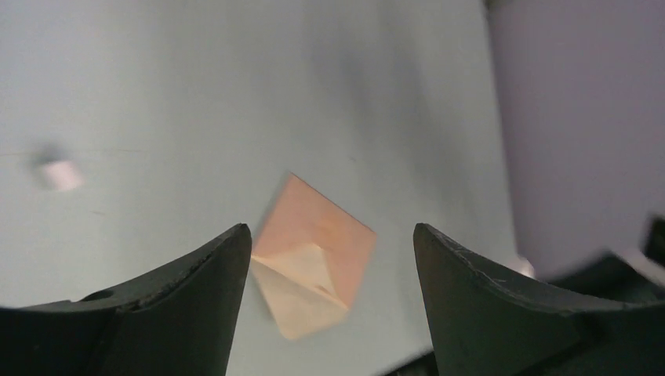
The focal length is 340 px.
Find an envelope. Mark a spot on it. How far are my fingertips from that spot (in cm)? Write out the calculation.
Where the fingertips would meet: pixel (331, 231), depth ≈ 14.9 cm
Envelope: pixel (314, 243), depth ≈ 42.7 cm
Ahead = object depth - fingertip depth = 42.7 - 14.9 = 27.8 cm
Right of the fingertips ≈ -2.4 cm
Down from the fingertips ≈ 5.0 cm
Distance = sqrt(ahead^2 + right^2 + down^2) = sqrt(27.8^2 + (-2.4)^2 + 5.0^2) = 28.3 cm
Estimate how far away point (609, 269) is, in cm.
26.9
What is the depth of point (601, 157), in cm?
67.4
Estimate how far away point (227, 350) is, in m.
0.117
